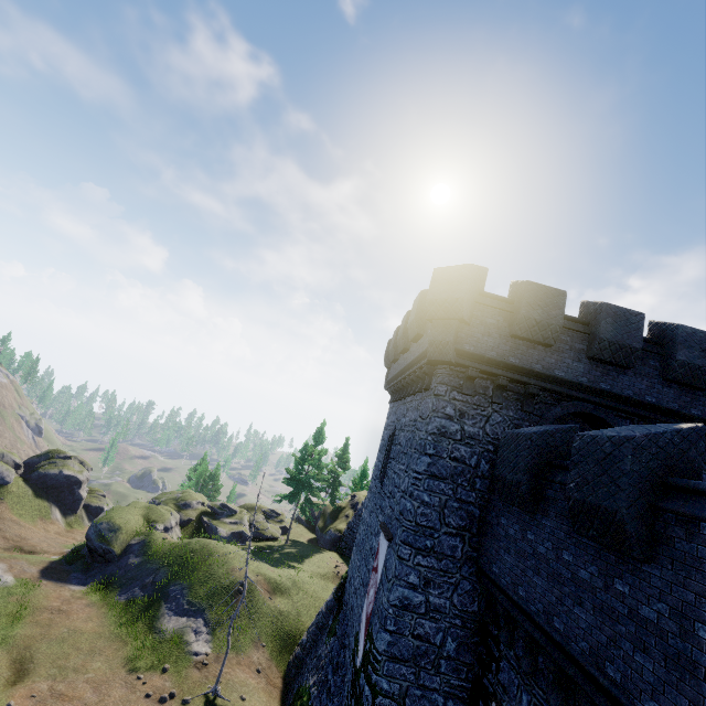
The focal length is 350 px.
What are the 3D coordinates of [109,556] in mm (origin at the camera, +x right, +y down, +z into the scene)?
(-16204, 13558, 23516)

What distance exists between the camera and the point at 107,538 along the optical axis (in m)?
24.0

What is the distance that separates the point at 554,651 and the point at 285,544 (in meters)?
33.2

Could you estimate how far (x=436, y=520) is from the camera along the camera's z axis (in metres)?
10.5

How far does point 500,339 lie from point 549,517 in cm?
540

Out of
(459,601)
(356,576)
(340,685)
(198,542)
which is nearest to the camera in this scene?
(459,601)

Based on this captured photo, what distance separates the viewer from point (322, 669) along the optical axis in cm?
1474

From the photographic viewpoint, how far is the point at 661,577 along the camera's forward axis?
16.5 ft

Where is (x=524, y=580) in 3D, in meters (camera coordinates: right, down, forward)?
(3.86, 5.12, 7.94)

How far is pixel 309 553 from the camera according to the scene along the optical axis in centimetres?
3303

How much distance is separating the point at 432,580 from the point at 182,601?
1608 cm

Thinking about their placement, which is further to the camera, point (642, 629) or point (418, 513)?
point (418, 513)

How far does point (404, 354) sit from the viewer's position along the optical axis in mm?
17219

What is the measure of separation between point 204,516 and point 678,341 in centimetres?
3694

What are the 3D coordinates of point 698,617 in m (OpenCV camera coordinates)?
(4.36, 3.33, 4.45)

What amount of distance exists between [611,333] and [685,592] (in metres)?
8.17

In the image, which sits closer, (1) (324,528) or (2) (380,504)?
(2) (380,504)

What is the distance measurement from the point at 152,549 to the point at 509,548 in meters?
23.6

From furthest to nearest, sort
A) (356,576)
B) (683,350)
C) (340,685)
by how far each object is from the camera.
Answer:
(356,576), (340,685), (683,350)

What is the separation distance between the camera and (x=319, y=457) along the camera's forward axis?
36344 mm

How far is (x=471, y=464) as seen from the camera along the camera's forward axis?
10891 mm

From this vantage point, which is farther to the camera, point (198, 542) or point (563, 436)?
point (198, 542)

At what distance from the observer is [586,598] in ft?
20.3
